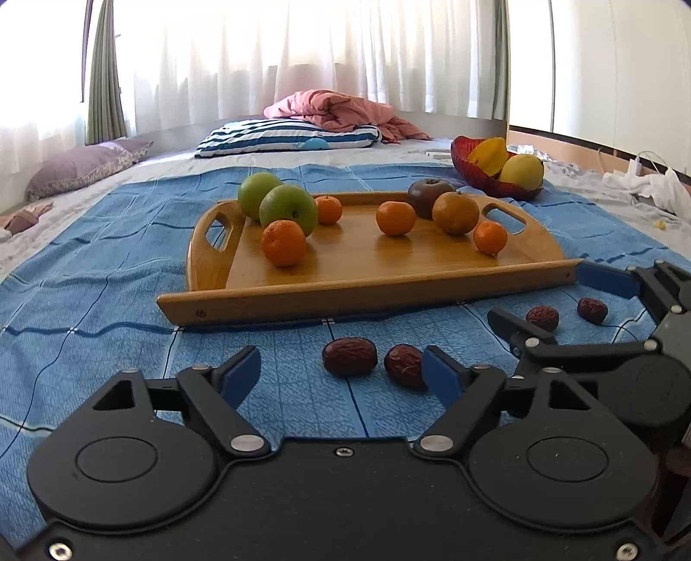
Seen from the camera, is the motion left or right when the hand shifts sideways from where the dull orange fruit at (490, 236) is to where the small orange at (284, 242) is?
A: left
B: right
A: left
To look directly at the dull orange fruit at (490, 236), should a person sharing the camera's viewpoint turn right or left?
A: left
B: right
B: right
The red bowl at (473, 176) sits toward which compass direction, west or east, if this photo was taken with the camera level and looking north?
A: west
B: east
B: east
